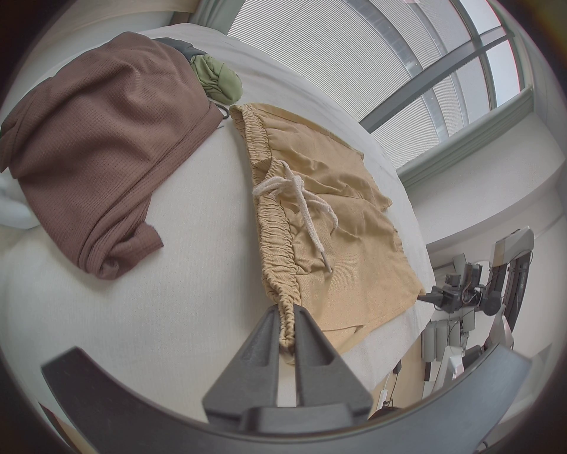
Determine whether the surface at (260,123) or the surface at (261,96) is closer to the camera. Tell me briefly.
Closer: the surface at (260,123)
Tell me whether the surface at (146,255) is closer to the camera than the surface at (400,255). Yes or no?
Yes.
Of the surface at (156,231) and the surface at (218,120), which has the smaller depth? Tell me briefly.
Going with the surface at (156,231).
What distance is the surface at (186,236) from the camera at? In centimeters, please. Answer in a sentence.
The surface at (186,236) sits about 12.0 cm away.
